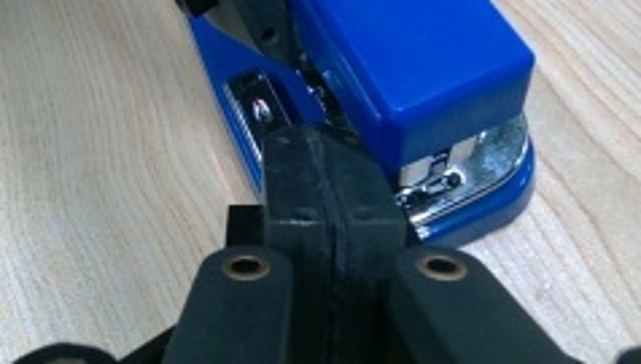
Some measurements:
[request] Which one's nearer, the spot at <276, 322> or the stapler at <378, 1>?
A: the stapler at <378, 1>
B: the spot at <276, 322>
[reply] B
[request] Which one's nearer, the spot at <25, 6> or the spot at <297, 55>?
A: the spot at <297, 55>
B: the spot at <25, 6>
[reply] A
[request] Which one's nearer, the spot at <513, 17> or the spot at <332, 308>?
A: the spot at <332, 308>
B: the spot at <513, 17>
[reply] A
